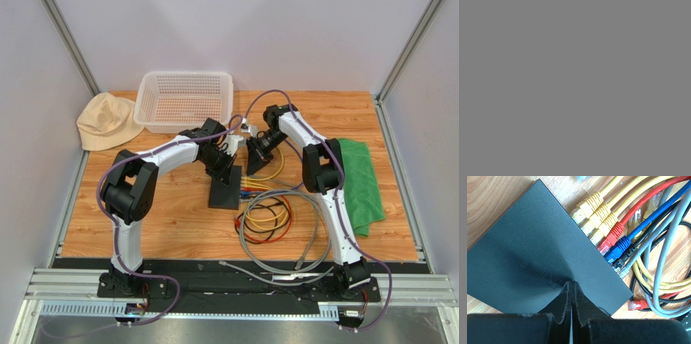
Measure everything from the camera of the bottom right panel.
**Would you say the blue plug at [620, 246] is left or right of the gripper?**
right

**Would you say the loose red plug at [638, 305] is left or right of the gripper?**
right

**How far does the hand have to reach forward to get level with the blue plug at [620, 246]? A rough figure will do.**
4cm

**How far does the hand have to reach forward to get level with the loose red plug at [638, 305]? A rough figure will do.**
2cm

